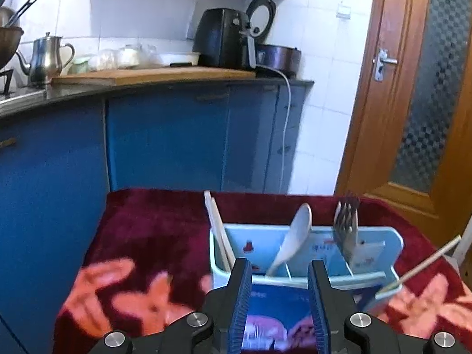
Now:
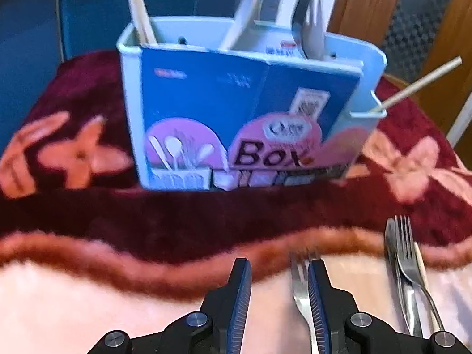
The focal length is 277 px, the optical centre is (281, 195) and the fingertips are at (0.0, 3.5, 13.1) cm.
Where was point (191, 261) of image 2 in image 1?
out of view
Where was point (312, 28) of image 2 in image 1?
[348, 235]
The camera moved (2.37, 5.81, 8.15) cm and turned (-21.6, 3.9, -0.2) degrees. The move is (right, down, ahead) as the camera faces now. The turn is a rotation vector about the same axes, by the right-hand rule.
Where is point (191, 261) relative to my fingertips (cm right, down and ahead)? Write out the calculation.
Same point in image 1: out of view, so can't triangulate
Depth ~ 16.1 cm
Right of the camera ~ -5.6 cm
Down from the camera ~ 4.1 cm
Offset = (right, down, depth) - fingertips = (-5.6, 4.1, 16.1) - (0.0, 3.5, 13.1) = (-5.6, 0.6, 3.0) cm
Is that point where the fingertips would close? no
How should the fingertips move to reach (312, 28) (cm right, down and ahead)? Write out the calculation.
Same point in image 1: (348, 235)
Lens distortion: too large to triangulate
Depth ~ 17.0 cm
Right of the camera ~ 2.2 cm
Down from the camera ~ -11.8 cm
Offset = (right, down, depth) - fingertips = (2.2, -11.8, 17.0) - (0.0, 3.5, 13.1) = (2.2, -15.3, 3.9) cm
Is that point where the fingertips would close? no
